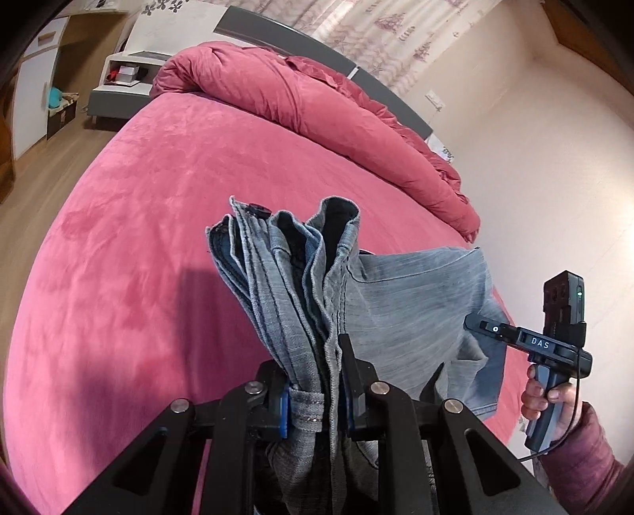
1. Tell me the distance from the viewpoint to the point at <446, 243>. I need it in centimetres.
87.8 cm
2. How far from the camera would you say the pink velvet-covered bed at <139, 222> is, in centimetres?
21.6 cm
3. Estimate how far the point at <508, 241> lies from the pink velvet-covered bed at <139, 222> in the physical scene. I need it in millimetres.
2326 mm
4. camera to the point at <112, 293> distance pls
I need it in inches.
6.4 in
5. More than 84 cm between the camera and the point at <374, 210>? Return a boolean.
False
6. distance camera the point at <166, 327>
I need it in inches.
7.1 in
